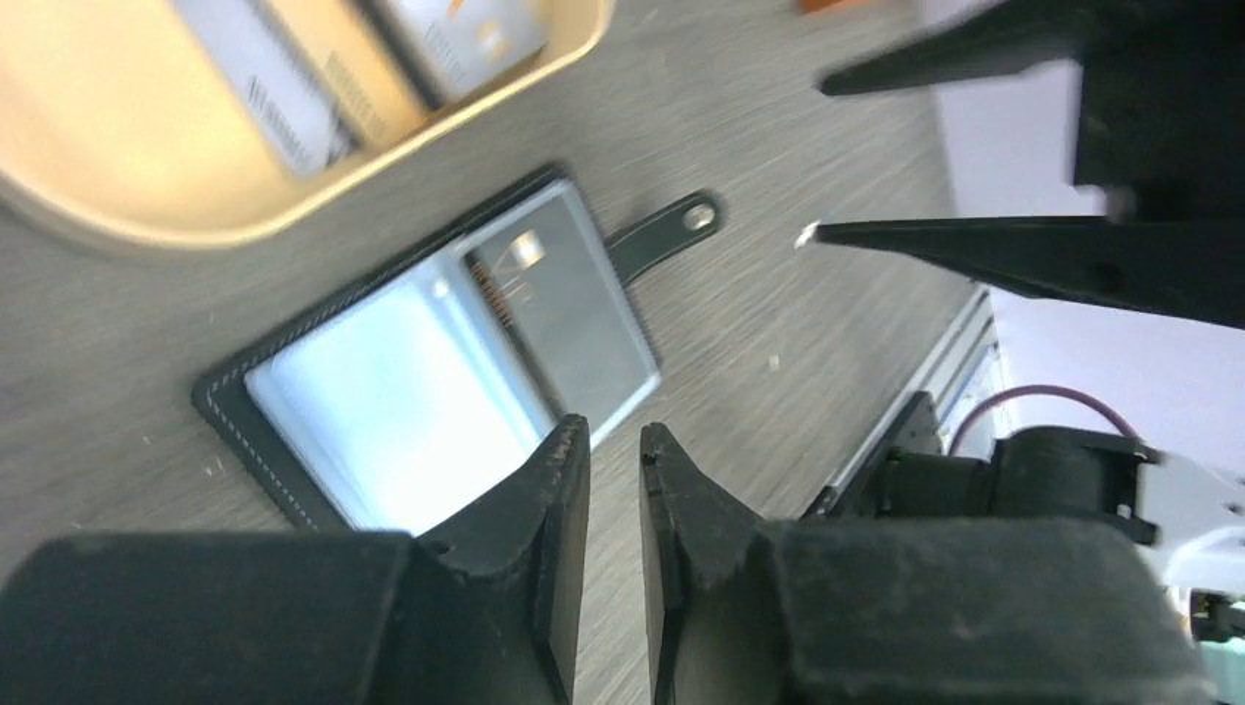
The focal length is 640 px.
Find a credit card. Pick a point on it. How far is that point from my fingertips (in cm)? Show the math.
Where the fingertips would meet: pixel (611, 432), depth ≈ 14.9 cm
Credit card: pixel (291, 106), depth ≈ 18.1 cm
Forward = object depth − fingertip depth = 18.1 − 14.9 = 3.2 cm
Right of the fingertips ≈ -9.3 cm
Down from the fingertips ≈ -9.0 cm
Straight-line distance = √(forward² + right² + down²) = √(3.2² + (-9.3)² + (-9.0)²) = 13.3 cm
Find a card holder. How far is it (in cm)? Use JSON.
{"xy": [689, 219], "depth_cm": 28.2}
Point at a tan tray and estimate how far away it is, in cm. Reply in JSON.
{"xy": [140, 168], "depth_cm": 15.7}
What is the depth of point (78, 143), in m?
0.149
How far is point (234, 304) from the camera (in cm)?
17.7
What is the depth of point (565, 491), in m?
0.099
